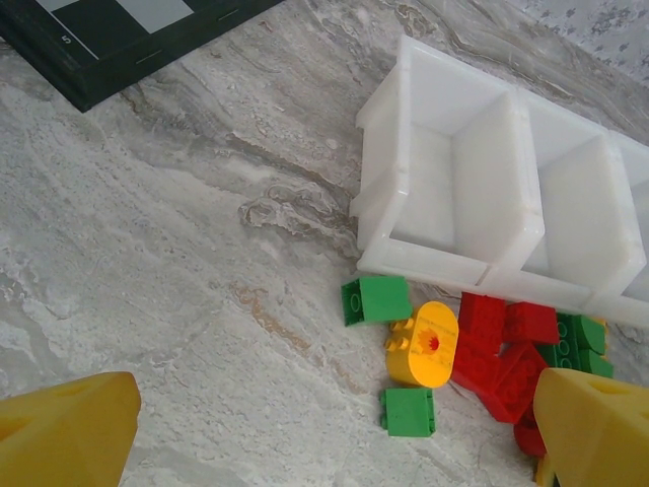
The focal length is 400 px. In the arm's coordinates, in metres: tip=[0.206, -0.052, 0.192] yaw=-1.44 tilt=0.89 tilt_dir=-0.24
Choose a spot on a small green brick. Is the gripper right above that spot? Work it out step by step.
Small green brick: at (593, 364)
Where the gripper would land: (218, 393)
Gap right in the picture ≈ 0.317 m
Gap up in the picture ≈ 0.026 m
Picture right, in the arm's axes = (cos(yaw), sin(yaw)) = (cos(-1.44), sin(-1.44)) = (0.130, -0.991)
Picture up, in the arm's axes = (-sin(yaw), cos(yaw)) = (0.991, 0.130)
Move = gap right × picture right + gap up × picture up = 0.317 × (0.130, -0.991) + 0.026 × (0.991, 0.130) = (0.067, -0.311) m
New position = tip + move = (0.206, -0.052) + (0.067, -0.311) = (0.273, -0.363) m
Length of the move = √(0.067² + (-0.311)²) = 0.318 m
Lined up (within 0.02 m)? 0.318 ≥ 0.02, so no
